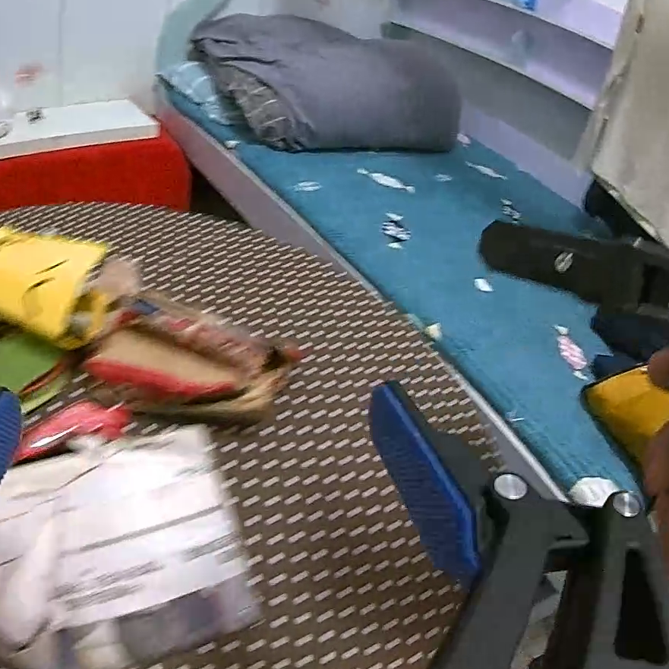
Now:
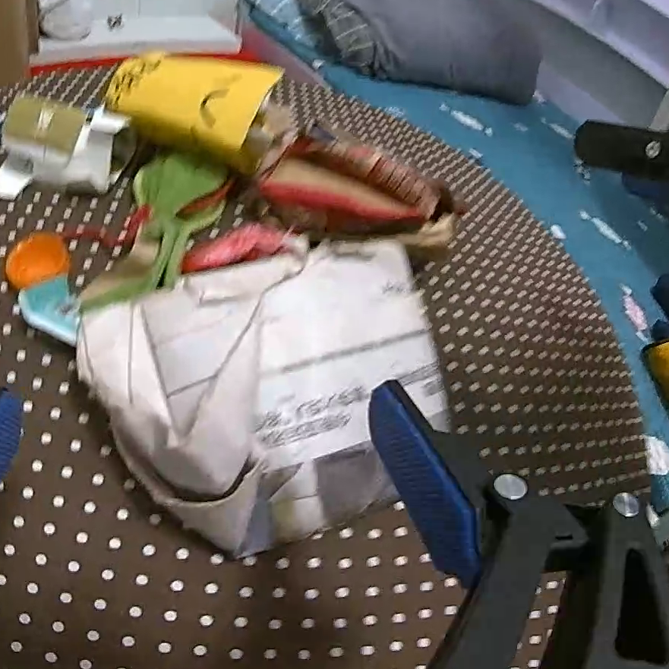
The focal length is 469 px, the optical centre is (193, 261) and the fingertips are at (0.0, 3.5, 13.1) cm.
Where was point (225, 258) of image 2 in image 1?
[43, 448]
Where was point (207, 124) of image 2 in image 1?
[29, 316]
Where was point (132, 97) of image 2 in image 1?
out of view
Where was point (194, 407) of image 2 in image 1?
[5, 580]
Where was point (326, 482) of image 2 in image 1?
[126, 634]
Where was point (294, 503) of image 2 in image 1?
[98, 649]
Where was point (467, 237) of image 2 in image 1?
[330, 358]
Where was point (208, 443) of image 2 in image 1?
[9, 610]
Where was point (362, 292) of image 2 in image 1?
[156, 479]
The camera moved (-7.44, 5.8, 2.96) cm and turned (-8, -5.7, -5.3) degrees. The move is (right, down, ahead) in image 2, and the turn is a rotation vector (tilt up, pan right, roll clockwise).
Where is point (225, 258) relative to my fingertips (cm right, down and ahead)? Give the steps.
Match in image 1: (43, 448)
Lens distortion: too large to triangulate
Depth by eye ≈ 21.0 cm
Right of the camera = (x - centre x) * depth / focal length = (225 - 193) * 21.0 / 469 = 1.4 cm
Down from the camera = (y - centre y) * depth / focal length = (258 - 261) * 21.0 / 469 = -0.1 cm
Offset = (right, down, depth) - fingertips = (1.4, -0.1, 21.0) - (0.0, 3.5, 13.1) = (1.4, -3.6, 7.9) cm
If I closed now, would that point be between the fingertips? no
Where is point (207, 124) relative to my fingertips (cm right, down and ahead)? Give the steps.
Match in image 1: (29, 316)
Lens distortion: small
Without the rotation = (29, 316) rotated by (8, 5.7, 5.3) degrees = (79, 237)
Parallax in x = 79 - 207 = -128 px
Pixels from centre = 79 - 193 = -114 px
Depth = (focal length * move right - pixels from centre * move ahead) / parallax = (469 * (-7.44) - (-114) * 2.96) / (-128) = (-3489.36 - (-337.44)) / (-128) = -3151.92 / (-128) = 24.6 cm
Right of the camera ≈ 0.8 cm
Down from the camera ≈ -7.4 cm
Offset = (right, down, depth) - fingertips = (0.8, -7.4, 24.6) - (0.0, 3.5, 13.1) = (0.8, -10.9, 11.5) cm
If I closed now, would that point be between the fingertips? no
